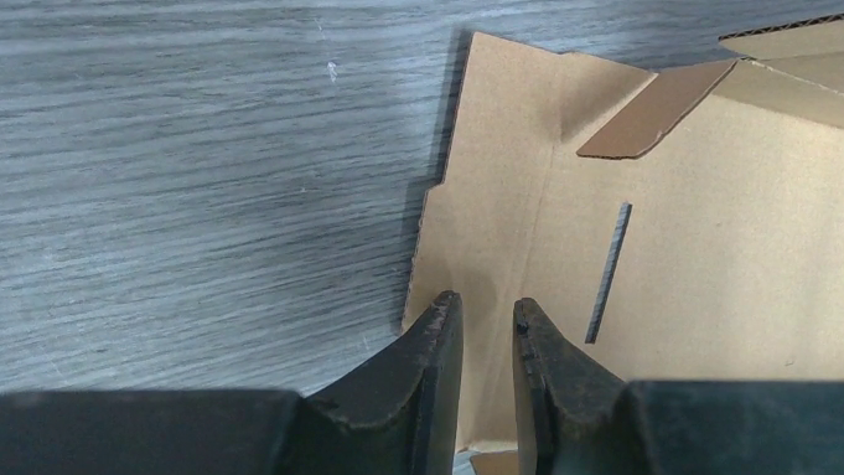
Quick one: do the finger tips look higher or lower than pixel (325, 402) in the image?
In the image, the finger tips appear higher than pixel (325, 402).
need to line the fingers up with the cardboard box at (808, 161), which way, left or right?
My answer: right.
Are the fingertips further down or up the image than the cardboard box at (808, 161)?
The fingertips are further down in the image.
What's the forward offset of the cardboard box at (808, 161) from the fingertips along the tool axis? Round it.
I'd say 3 in.
